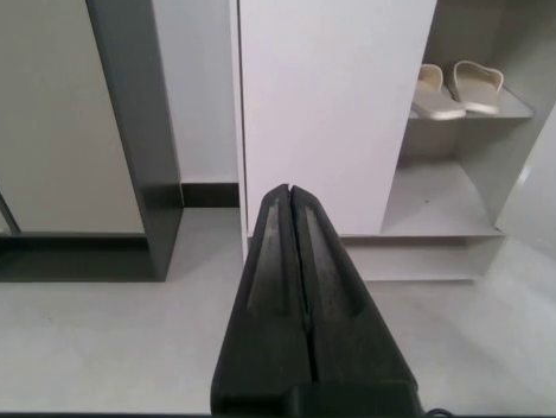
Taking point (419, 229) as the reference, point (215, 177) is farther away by 18.7 cm.
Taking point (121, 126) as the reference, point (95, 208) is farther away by 9.4 cm.
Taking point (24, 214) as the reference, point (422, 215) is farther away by 10.7 cm.
